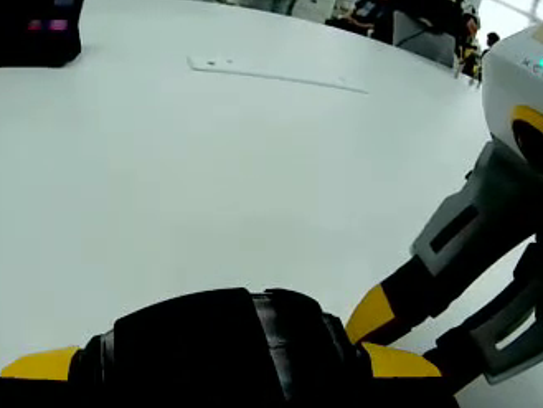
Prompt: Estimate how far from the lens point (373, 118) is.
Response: 48 centimeters

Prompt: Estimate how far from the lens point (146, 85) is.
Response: 37 centimeters

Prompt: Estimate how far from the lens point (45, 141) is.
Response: 24 centimeters

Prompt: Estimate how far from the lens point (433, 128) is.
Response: 54 centimeters

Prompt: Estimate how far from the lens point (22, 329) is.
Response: 13 centimeters

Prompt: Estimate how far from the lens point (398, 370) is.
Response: 9 centimeters

